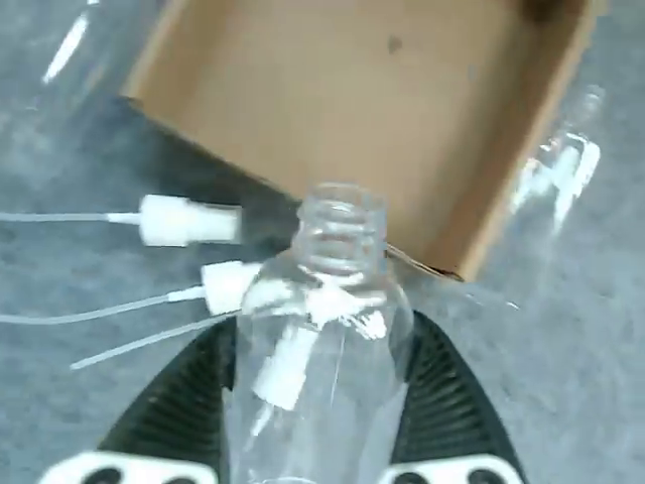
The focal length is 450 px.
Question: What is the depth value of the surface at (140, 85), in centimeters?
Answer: 17.3 cm

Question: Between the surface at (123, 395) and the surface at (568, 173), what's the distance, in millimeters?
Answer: 242 mm

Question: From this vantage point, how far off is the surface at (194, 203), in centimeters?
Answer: 20.3 cm

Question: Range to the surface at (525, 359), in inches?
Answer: 9.0 in

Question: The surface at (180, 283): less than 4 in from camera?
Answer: no

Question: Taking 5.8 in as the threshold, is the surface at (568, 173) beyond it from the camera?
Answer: yes

